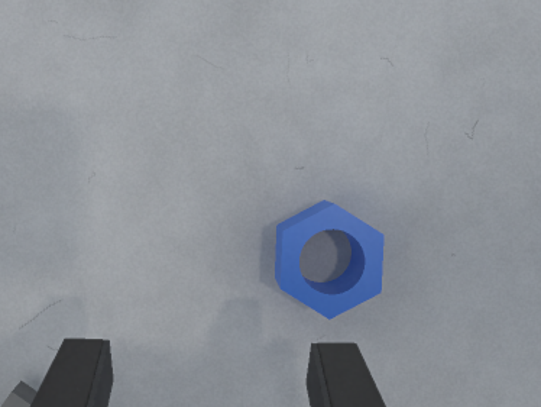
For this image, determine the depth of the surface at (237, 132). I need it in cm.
Approximately 14.5 centimeters
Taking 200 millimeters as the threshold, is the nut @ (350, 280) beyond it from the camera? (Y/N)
N
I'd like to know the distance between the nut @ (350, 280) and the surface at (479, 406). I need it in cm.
Approximately 5.5 centimeters
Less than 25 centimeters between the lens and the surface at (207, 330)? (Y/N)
Y
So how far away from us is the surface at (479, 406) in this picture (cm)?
Approximately 15.8 centimeters
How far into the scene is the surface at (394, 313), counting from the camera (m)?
Approximately 0.154 meters
